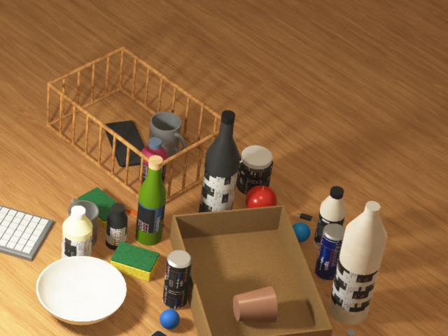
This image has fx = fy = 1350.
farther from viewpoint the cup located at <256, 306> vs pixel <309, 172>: Pixel <309, 172>
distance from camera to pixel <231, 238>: 10.1ft
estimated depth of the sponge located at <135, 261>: 9.6ft
